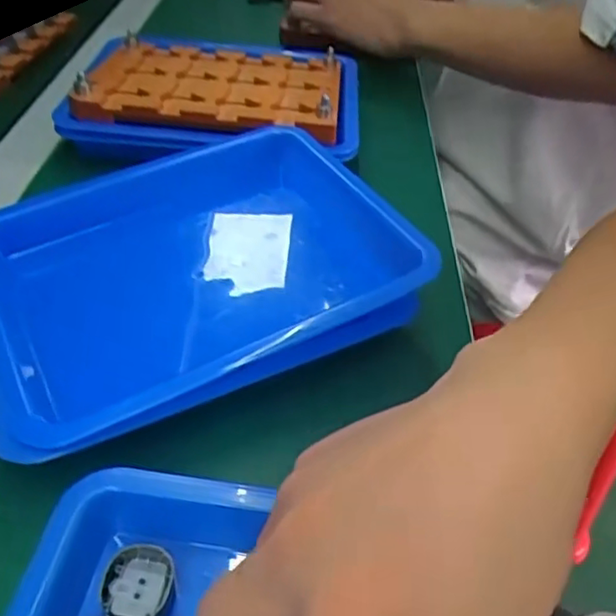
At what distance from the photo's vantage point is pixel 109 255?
395 millimetres

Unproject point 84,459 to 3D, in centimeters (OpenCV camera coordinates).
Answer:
(-9.3, 6.3, 26.5)

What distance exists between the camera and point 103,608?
22.8 cm

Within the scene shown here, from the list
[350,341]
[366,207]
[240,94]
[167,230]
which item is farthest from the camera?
[240,94]

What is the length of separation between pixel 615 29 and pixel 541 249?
24.2cm

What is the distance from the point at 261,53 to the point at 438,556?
19.76 inches

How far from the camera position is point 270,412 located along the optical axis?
307mm

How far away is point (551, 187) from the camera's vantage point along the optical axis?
1.930 feet

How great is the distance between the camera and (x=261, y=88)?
0.49 meters

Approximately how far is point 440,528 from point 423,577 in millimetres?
13

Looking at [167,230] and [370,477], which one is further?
[167,230]

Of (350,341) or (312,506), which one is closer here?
(312,506)

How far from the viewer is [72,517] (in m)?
0.24

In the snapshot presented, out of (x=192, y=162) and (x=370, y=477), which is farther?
(x=192, y=162)

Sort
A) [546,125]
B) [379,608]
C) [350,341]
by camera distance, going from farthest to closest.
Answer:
1. [546,125]
2. [350,341]
3. [379,608]

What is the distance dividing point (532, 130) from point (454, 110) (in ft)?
0.25

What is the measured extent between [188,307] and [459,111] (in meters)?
0.34

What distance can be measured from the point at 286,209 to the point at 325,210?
27mm

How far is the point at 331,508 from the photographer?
17.3cm

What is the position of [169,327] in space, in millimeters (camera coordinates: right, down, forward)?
(-92, 13, 423)

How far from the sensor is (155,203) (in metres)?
0.39

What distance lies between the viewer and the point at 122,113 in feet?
1.45

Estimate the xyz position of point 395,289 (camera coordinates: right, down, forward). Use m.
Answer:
(0.043, -0.009, 0.316)
